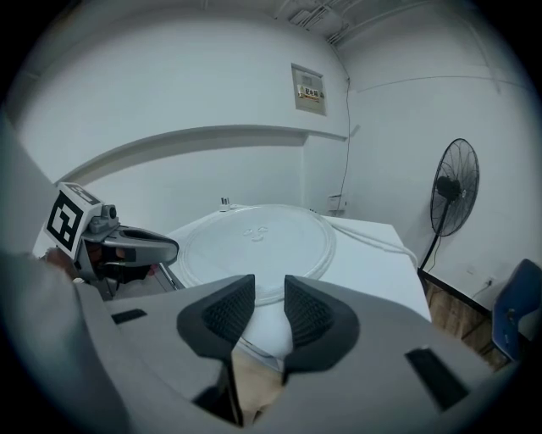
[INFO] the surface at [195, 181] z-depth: 39 inches
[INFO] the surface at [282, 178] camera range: 53 inches
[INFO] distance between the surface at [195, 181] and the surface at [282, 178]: 34 inches
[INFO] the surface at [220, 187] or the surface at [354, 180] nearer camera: the surface at [220, 187]
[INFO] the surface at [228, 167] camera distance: 42 inches
